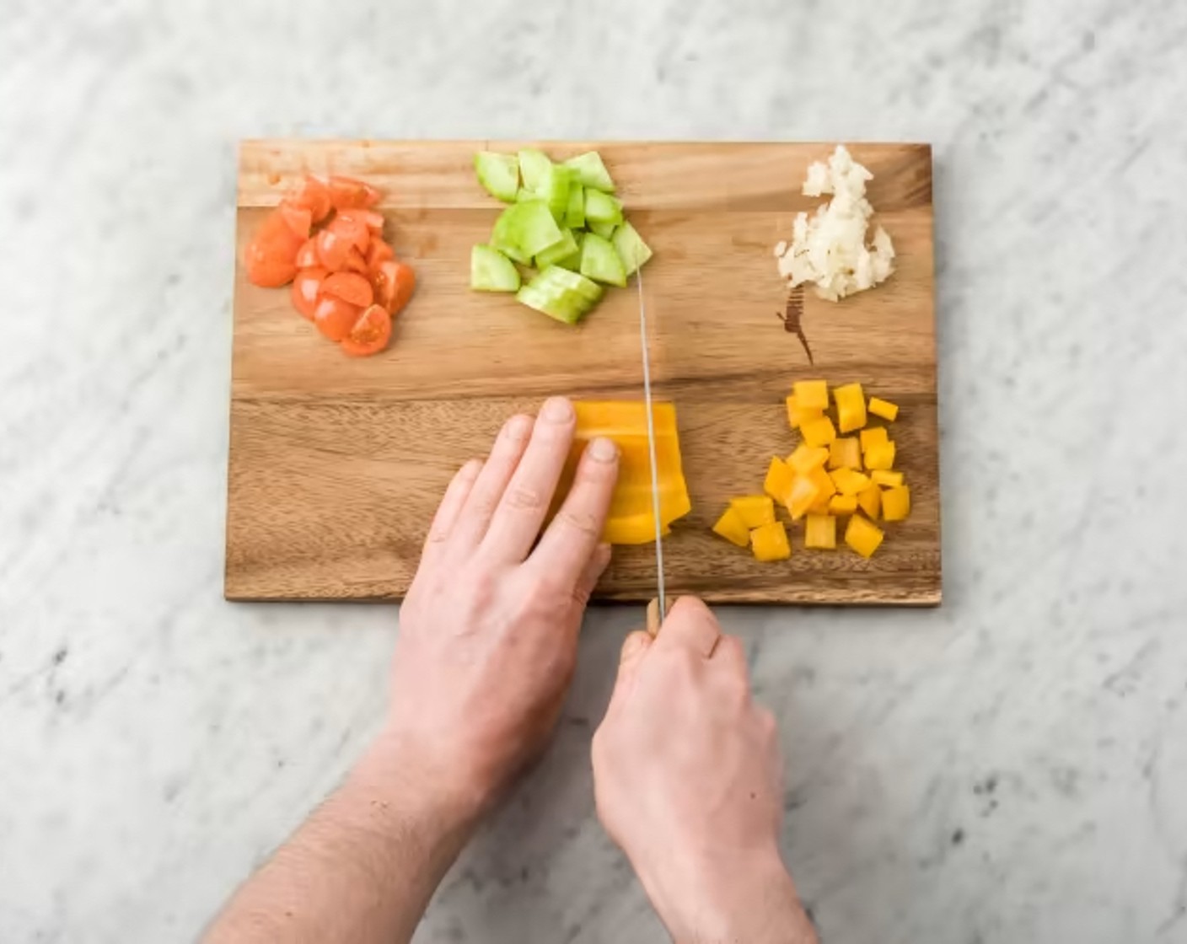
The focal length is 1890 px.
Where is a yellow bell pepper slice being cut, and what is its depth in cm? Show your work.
Location: (633, 467)
Edges: (611, 401), (654, 539)
Size in pixels = √((654 − 611)² + (539 − 401)²) = 145 px
True size ≈ 8.3 cm
Distance from the camera = focal length × true size ÷ size in pixels = 1890 × 8.3 ÷ 145 = 108.2 cm
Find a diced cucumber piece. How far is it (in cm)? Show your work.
Location: (561, 295)
Edges: (519, 290), (599, 298)
Size in pixels = √((599 − 519)² + (298 − 290)²) = 80 px
True size ≈ 4.7 cm
Distance from the camera = focal length × true size ÷ size in pixels = 1890 × 4.7 ÷ 80 = 111.0 cm
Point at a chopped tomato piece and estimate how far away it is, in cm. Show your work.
Location: (272, 253)
Edges: (266, 287), (278, 212)
Size in pixels = √((278 − 266)² + (287 − 212)²) = 76 px
True size ≈ 4.4 cm
Distance from the camera = focal length × true size ÷ size in pixels = 1890 × 4.4 ÷ 76 = 109.4 cm
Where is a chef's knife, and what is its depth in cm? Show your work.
Location: (642, 341)
Edges: (639, 266), (657, 630)
Size in pixels = √((657 − 639)² + (630 − 266)²) = 364 px
True size ≈ 20.3 cm
Distance from the camera = focal length × true size ÷ size in pixels = 1890 × 20.3 ÷ 364 = 105.4 cm
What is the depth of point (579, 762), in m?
1.107
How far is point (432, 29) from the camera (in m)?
1.161
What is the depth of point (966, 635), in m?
1.115
